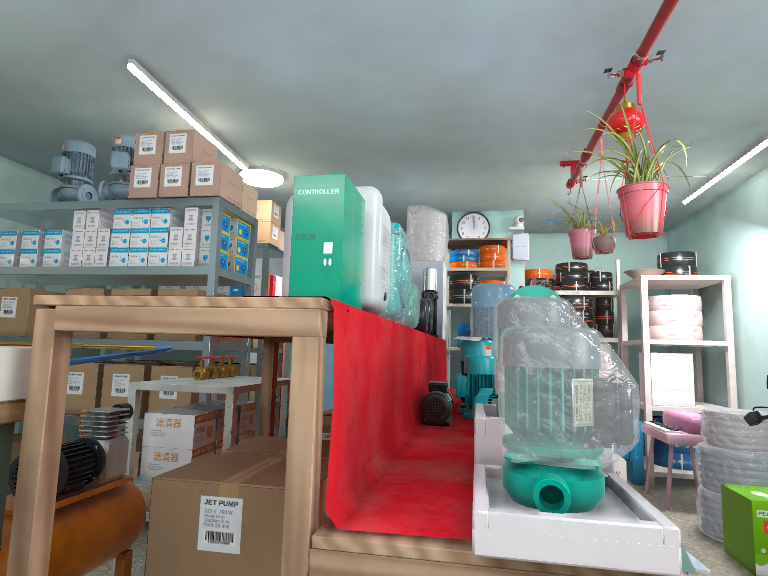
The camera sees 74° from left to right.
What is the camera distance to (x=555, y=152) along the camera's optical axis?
10.641ft

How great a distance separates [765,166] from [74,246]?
4.33m

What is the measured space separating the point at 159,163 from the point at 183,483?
2.06 meters

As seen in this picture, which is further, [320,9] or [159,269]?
[159,269]

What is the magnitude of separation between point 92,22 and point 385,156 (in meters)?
1.80

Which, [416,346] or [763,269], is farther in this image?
[763,269]

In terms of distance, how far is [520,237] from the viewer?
4.46 meters

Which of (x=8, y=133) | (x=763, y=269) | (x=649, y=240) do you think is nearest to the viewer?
(x=8, y=133)

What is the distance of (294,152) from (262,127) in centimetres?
39.3

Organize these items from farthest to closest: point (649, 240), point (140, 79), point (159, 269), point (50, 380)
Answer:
1. point (649, 240)
2. point (159, 269)
3. point (140, 79)
4. point (50, 380)

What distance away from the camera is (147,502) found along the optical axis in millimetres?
2536

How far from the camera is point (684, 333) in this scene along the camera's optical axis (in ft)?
12.96

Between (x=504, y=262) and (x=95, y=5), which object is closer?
(x=95, y=5)

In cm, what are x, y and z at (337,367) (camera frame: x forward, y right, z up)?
(88.0, -8.1, -13.8)

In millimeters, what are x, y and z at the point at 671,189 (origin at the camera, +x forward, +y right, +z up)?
(3892, 2212, 758)

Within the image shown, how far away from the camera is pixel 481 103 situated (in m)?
2.63

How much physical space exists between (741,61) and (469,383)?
183.1 cm

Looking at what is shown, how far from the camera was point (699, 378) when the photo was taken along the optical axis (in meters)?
4.30

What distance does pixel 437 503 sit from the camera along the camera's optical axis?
949mm

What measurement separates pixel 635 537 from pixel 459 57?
205.7 centimetres

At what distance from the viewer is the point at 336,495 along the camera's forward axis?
0.87m

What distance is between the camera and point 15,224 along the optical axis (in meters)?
3.69

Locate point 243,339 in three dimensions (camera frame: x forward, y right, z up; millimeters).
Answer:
(2966, -824, -302)
